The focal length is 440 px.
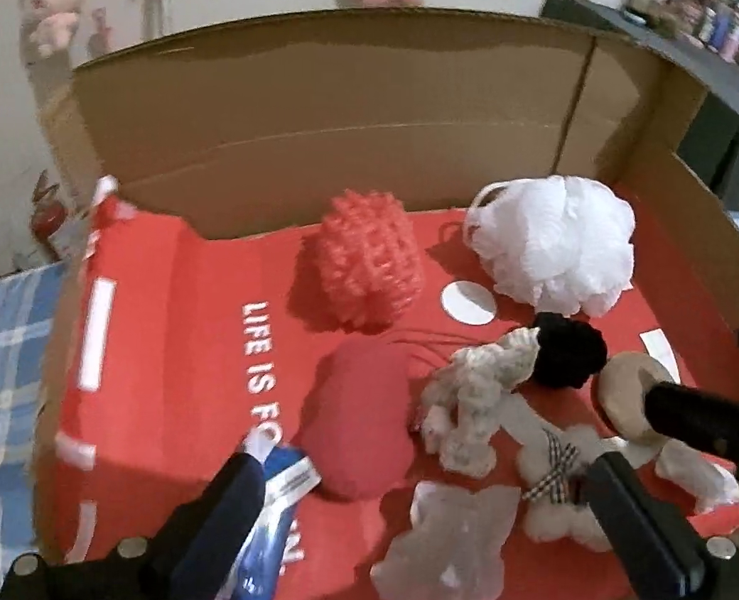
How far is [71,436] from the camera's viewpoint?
145 mm

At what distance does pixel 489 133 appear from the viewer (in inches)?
9.65

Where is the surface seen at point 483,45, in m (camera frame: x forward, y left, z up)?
(0.199, -0.056, 0.138)

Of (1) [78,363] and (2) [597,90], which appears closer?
(1) [78,363]

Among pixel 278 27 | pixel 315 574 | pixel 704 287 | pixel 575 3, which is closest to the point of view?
pixel 315 574

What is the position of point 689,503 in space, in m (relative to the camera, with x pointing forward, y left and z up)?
(0.162, -0.164, -0.104)

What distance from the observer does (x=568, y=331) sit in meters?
0.197

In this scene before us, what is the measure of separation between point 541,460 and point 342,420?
9.0 cm

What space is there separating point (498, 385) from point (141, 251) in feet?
0.648

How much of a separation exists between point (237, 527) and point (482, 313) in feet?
0.598

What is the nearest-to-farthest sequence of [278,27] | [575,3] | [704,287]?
[278,27], [704,287], [575,3]

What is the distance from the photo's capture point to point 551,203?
0.203m

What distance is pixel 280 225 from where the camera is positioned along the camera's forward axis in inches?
10.79

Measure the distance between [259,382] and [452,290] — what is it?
11.9 centimetres

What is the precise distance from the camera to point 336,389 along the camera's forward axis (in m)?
0.178

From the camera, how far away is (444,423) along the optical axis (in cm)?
17.7

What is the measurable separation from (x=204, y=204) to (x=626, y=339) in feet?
0.881

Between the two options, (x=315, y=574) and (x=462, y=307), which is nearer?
(x=315, y=574)

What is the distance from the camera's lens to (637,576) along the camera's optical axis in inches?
2.57

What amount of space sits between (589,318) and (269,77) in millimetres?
225

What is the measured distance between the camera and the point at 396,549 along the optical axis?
149 mm

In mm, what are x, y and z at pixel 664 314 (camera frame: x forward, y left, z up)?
(240, -193, -6)

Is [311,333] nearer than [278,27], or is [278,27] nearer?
[278,27]
